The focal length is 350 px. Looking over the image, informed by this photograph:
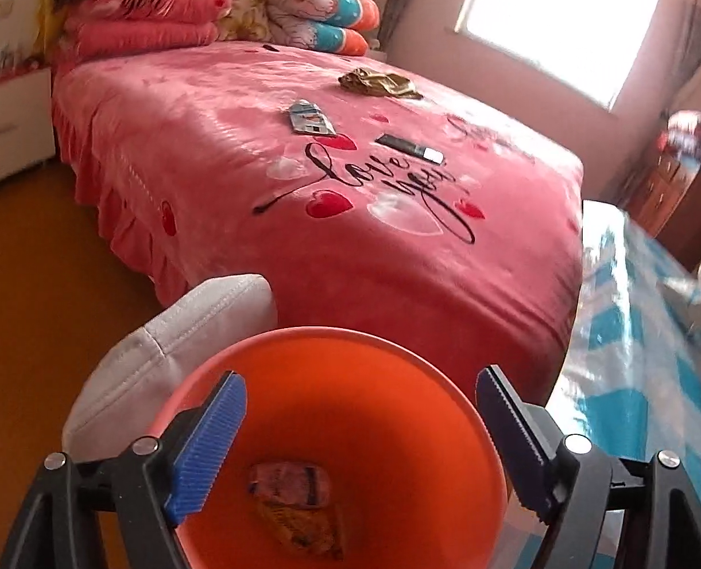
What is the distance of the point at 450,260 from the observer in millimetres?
373

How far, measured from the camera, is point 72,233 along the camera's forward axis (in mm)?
872

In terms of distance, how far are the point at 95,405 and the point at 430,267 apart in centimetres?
32.4

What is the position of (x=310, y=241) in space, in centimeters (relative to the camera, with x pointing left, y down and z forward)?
(4.4, -4.7, 38.4)

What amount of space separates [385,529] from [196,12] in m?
1.647

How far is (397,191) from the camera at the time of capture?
482mm

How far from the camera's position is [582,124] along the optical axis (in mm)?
2034

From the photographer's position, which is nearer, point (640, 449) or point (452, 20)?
point (640, 449)

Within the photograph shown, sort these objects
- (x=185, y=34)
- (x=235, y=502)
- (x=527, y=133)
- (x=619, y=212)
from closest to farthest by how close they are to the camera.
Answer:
(x=235, y=502) → (x=619, y=212) → (x=185, y=34) → (x=527, y=133)

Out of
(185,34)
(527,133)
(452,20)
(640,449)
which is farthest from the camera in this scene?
(452,20)

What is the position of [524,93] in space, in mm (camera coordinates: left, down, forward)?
(-1339, -1484, 2192)

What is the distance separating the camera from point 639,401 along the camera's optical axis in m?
0.151

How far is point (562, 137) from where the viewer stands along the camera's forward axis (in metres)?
2.174

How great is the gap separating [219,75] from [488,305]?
0.966m

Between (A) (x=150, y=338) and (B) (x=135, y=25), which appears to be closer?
(A) (x=150, y=338)

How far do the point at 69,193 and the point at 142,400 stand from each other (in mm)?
1261

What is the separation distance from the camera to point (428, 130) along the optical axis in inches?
32.03

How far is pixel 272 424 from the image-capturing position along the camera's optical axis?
29.3 centimetres

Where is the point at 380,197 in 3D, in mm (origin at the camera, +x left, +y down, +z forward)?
(-39, -114, 451)

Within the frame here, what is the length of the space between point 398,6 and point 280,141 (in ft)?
9.145

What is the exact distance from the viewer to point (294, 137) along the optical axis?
1.839 ft

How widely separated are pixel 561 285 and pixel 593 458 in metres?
0.443

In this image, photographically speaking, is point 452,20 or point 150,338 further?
point 452,20
